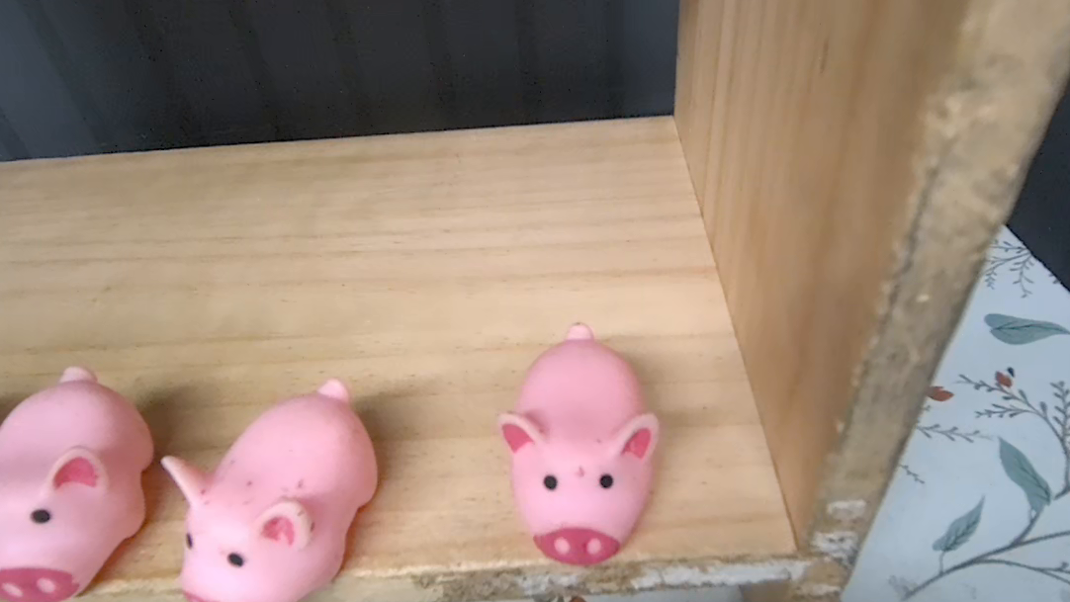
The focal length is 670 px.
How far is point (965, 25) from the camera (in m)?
0.07
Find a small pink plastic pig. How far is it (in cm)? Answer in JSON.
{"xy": [51, 503], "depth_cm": 13.9}
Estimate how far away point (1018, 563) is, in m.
0.21
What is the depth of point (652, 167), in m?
0.26
